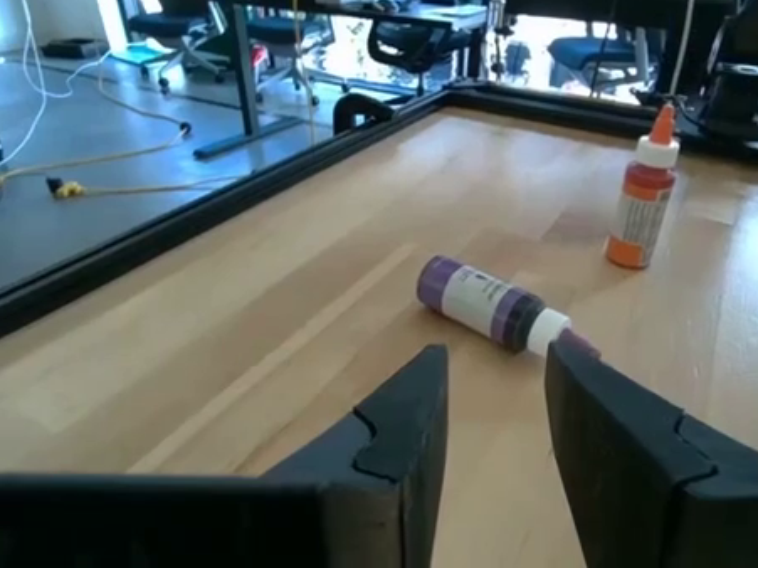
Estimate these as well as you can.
Would the red-capped bottle at (649, 173) be cut away before the middle if you cropped the photo bit by bit from its left side?
1) yes
2) no
2
On a centred gripper, which side is a bumper pad against the red-capped bottle at (649, 173) least needed, right or left?
1) right
2) left
2
